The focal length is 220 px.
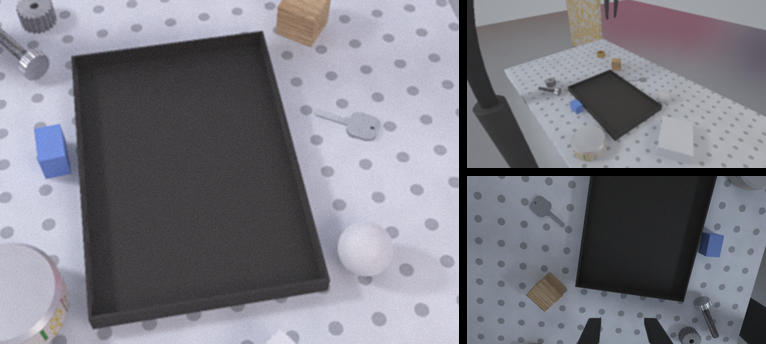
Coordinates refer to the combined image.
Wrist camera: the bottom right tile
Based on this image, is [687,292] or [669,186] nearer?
[669,186]

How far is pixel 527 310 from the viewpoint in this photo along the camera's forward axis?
1.248 ft

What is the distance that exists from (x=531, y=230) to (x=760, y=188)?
0.352m

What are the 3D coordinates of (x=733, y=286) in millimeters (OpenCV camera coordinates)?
(210, 48, 392)

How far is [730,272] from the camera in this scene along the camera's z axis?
385 millimetres

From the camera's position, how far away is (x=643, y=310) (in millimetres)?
393

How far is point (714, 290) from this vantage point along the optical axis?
391 millimetres

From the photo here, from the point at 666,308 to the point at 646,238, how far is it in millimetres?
137

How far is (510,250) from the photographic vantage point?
353mm

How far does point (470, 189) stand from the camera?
1.073 feet

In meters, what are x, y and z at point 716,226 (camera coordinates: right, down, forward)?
(0.166, -0.056, 0.363)

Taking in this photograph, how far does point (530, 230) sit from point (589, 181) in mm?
123

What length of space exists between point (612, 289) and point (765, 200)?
29.1 centimetres

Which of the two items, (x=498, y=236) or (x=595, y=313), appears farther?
(x=595, y=313)

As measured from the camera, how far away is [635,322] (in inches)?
15.67

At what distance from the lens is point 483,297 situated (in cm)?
37.0

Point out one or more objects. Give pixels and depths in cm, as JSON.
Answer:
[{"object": "tray", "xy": [643, 233], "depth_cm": 35.6}, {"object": "cube", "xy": [547, 292], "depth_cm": 33.3}, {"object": "key", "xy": [543, 209], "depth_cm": 33.7}, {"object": "block", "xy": [711, 245], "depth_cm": 34.1}, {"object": "gear", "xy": [689, 336], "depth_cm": 38.7}, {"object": "bolt", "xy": [704, 307], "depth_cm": 36.7}]

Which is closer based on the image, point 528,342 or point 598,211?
point 598,211
